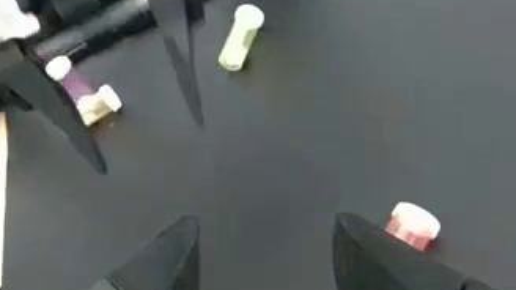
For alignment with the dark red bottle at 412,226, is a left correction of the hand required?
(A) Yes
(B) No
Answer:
B
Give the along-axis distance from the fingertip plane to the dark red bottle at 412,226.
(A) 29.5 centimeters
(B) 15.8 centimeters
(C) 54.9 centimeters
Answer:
B
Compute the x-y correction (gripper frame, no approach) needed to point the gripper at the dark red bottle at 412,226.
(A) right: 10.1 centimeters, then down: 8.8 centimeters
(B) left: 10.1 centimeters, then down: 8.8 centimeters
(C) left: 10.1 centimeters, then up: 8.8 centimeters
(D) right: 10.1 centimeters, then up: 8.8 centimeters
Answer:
A
